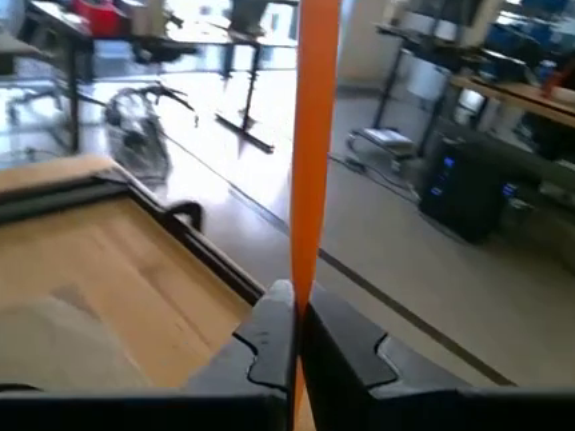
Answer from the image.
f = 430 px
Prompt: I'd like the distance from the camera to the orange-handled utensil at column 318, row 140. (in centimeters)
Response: 7.9 cm

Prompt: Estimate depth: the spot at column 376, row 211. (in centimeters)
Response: 287.7 cm

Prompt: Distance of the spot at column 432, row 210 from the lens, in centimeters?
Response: 299.4 cm

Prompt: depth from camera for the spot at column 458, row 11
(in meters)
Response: 3.137 m

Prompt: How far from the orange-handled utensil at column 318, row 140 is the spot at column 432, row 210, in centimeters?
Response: 307.2 cm

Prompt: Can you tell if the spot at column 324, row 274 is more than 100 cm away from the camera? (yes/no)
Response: yes

